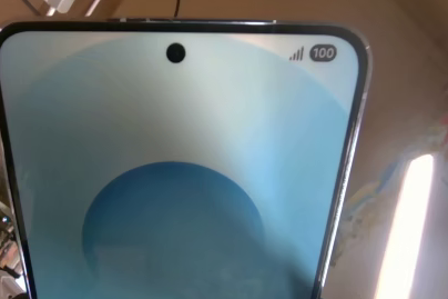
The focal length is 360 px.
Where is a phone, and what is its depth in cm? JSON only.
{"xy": [179, 122], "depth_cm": 7.2}
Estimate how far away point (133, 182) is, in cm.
7.7
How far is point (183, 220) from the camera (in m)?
0.080
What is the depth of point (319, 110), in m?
0.070
